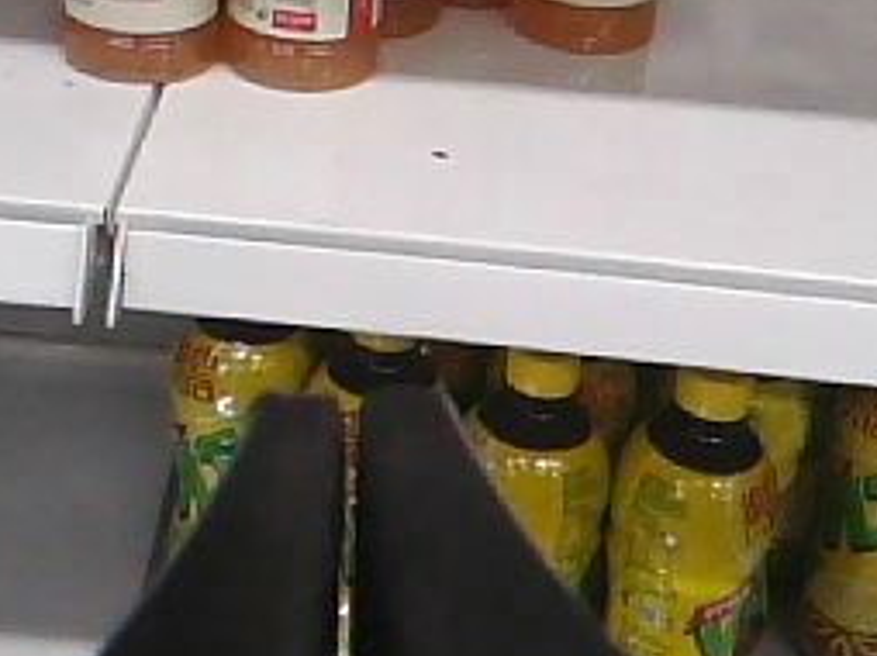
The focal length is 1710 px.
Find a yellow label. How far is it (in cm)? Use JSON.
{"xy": [688, 533], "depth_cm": 69.2}
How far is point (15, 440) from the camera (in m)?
0.952
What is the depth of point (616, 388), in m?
0.718
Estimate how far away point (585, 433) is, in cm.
70.0
